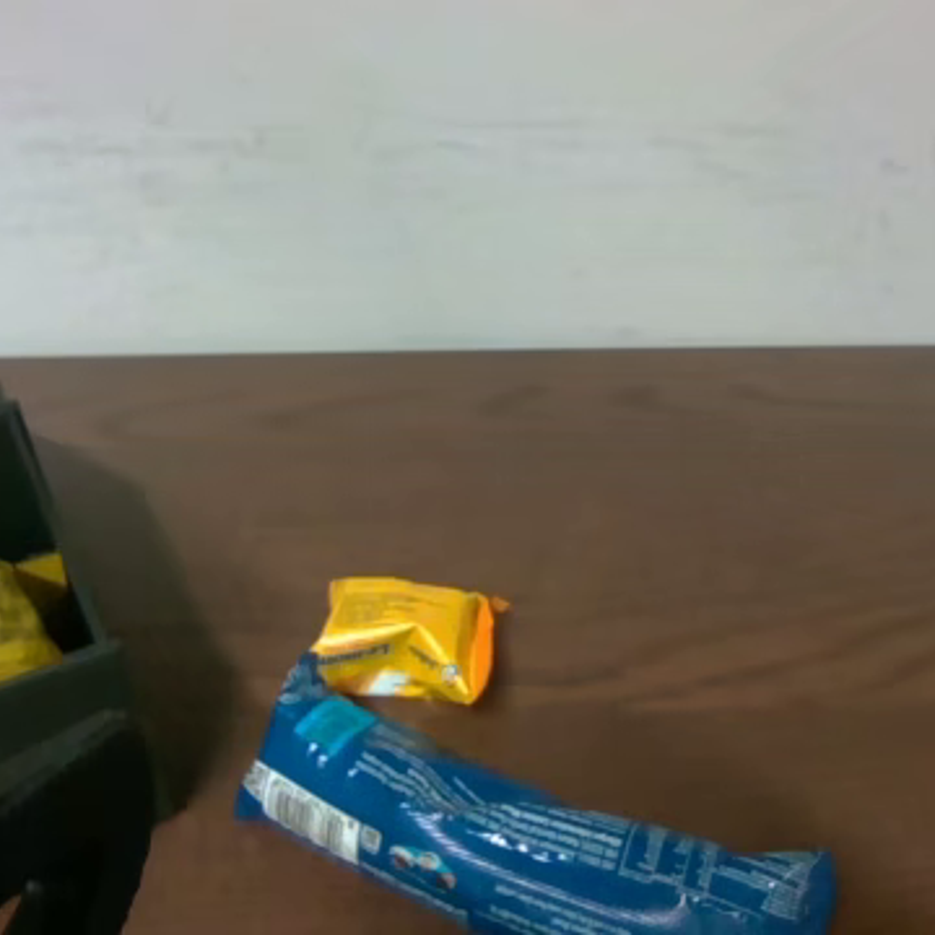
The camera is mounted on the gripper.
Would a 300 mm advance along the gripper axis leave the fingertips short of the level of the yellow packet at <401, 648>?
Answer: nope
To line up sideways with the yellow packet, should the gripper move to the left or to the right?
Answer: left
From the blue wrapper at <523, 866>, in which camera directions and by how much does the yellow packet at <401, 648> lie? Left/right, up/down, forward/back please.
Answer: left by 48 mm, up by 40 mm and forward by 86 mm
